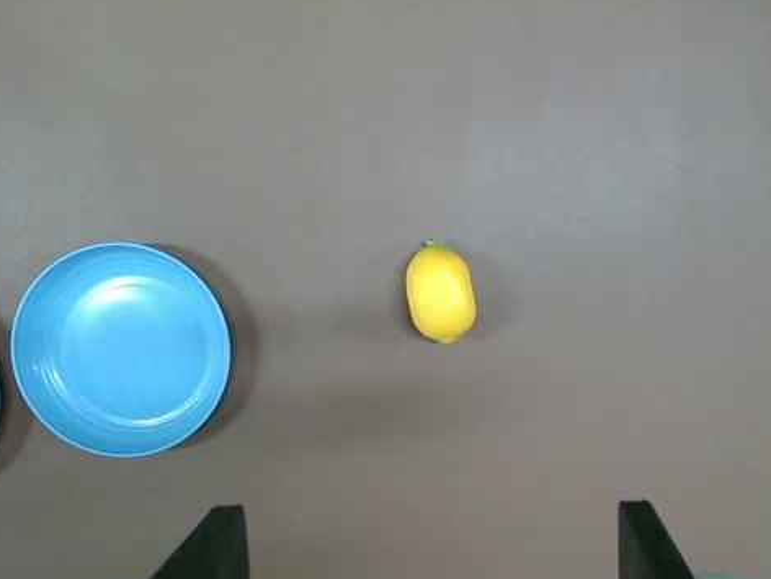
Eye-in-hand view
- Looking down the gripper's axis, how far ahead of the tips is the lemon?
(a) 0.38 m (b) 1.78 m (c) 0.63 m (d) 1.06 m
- (a)
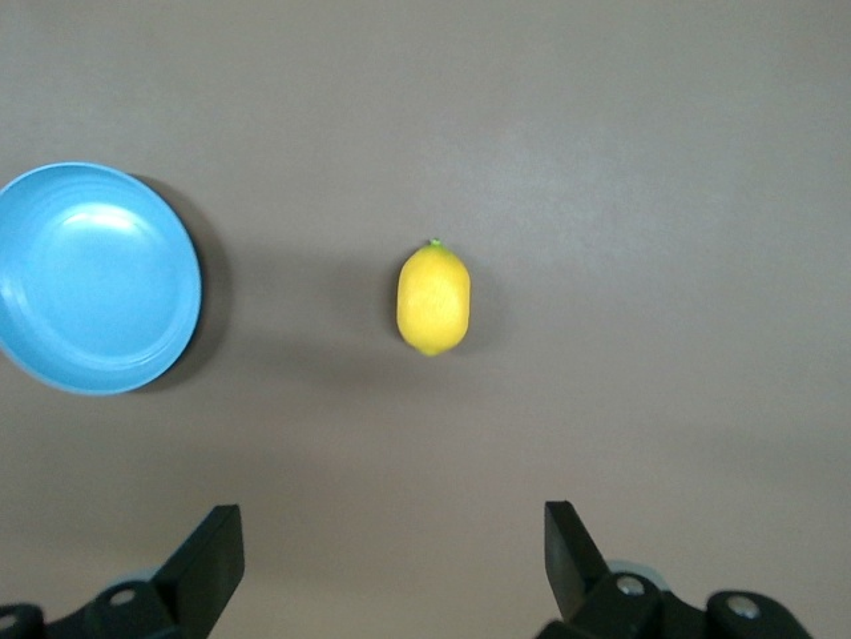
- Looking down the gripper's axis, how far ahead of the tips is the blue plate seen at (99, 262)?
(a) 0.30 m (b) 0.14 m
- (a)
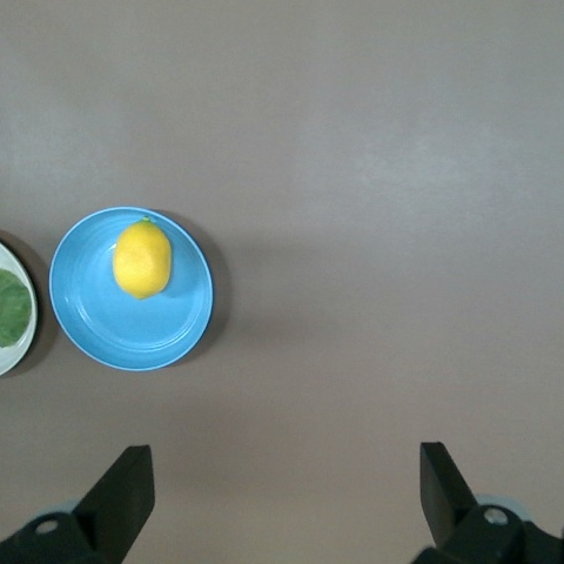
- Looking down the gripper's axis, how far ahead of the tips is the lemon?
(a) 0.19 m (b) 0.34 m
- (b)
